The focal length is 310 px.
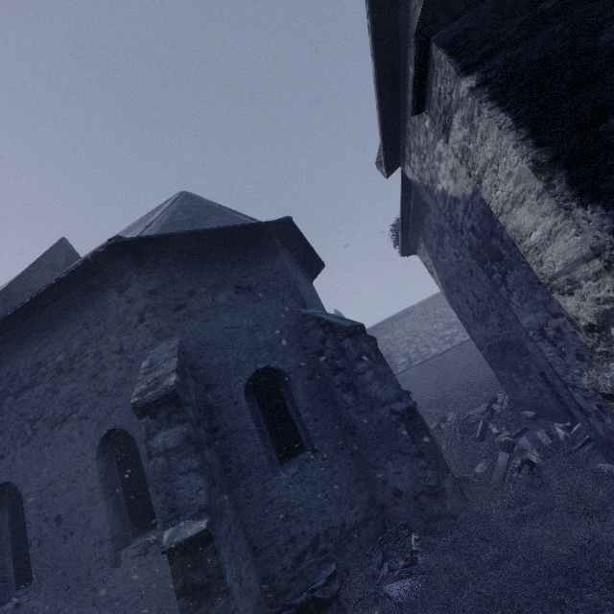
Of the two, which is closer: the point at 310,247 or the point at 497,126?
the point at 497,126

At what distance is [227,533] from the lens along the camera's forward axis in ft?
14.0

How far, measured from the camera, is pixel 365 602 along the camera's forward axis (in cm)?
429

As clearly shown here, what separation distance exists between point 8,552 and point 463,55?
10477 mm

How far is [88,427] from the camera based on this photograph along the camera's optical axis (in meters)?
5.95

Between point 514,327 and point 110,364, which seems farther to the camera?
point 110,364

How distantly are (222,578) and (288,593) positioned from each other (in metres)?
1.89

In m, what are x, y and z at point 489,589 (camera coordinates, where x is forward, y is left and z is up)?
(3.31, -1.97, -3.04)

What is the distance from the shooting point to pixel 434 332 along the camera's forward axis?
31.4m

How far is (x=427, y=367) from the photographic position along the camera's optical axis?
29.1 metres

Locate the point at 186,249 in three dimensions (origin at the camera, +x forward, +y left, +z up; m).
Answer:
(7.03, 2.76, 1.31)

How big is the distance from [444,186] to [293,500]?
616 centimetres

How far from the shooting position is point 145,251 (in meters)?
6.61

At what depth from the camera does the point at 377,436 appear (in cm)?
593

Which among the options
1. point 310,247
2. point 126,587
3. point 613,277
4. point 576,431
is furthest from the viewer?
point 310,247

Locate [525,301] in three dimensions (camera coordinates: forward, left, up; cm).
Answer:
(484, -344, 8)

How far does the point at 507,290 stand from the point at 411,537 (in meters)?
4.73

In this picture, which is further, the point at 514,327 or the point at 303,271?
the point at 303,271

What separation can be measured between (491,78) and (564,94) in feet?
1.38

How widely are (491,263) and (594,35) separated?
3.82 metres

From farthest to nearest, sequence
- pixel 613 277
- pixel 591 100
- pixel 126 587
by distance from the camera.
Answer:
1. pixel 126 587
2. pixel 591 100
3. pixel 613 277

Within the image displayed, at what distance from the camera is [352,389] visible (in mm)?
6227

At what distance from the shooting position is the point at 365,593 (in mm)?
4297
